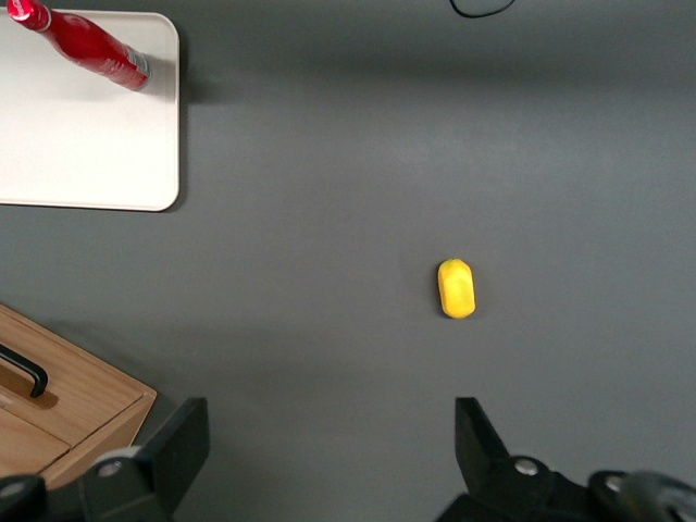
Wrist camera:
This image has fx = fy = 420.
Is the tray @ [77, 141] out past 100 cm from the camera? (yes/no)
No
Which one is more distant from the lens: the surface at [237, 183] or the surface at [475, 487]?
The surface at [237, 183]
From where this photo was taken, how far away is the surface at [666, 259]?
Roughly 58.0 cm
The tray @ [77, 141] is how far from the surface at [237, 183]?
Roughly 23.7 cm
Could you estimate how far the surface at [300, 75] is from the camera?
Roughly 57.0 cm
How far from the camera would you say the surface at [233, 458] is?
Roughly 63.8 cm
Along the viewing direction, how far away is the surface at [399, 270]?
Roughly 59.5 cm
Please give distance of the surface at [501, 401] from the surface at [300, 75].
Roughly 54.6 cm
